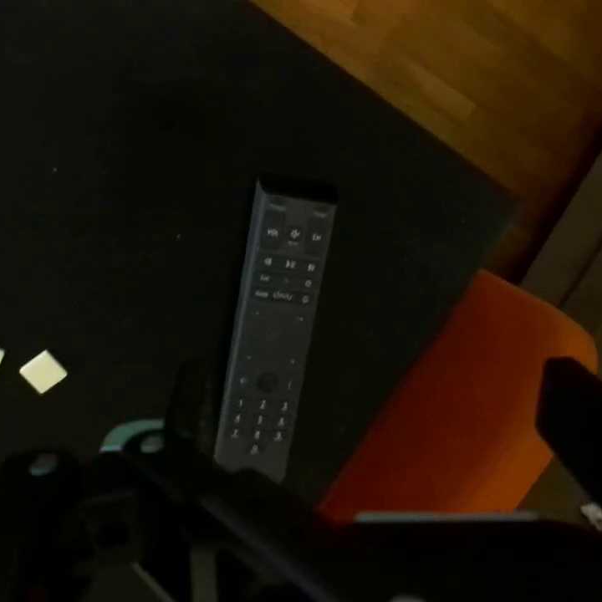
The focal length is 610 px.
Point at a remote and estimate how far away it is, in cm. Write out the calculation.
Position in the image: (290, 228)
Endpoints: (235, 322), (311, 334)
Apparent size = √((311 - 235)² + (334 - 322)²) = 77 px
Actual size ≈ 4.4 cm
Distance from the camera = focal length · actual size / apparent size = 610 · 4.4 / 77 = 34.9 cm
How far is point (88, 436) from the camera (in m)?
0.37
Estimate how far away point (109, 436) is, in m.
0.37
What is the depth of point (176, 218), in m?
0.34
